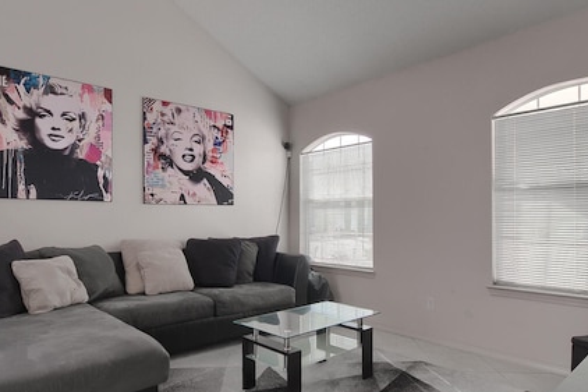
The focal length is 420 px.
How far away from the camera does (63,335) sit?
215 cm

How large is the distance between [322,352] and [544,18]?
2812mm

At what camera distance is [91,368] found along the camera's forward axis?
1828mm

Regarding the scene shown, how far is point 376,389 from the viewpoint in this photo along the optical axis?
8.65 ft

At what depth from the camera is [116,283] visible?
11.1 ft

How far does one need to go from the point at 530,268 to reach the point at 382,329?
4.81 ft

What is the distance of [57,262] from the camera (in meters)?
3.04

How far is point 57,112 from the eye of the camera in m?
3.50

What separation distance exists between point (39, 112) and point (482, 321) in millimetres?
3957

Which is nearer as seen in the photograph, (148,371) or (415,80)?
(148,371)

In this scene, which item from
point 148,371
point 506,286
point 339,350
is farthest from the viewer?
point 506,286

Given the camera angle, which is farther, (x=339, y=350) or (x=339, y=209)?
(x=339, y=209)

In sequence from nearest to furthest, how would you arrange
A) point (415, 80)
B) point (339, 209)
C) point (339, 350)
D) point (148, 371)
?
point (148, 371) < point (339, 350) < point (415, 80) < point (339, 209)

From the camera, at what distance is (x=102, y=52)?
3784 millimetres

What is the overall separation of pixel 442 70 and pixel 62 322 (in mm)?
3486

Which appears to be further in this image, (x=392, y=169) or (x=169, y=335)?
(x=392, y=169)

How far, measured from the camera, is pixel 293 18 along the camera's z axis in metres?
3.88

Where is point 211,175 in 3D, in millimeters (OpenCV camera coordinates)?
(-879, -213, 4456)

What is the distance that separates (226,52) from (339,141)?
1.58 metres

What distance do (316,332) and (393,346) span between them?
1.15 m

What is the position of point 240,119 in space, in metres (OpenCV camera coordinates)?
(-0.60, -0.85, 4.75)

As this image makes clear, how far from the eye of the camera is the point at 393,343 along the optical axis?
3629 millimetres

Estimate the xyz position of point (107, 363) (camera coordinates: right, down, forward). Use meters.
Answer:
(-0.86, 0.77, 1.88)
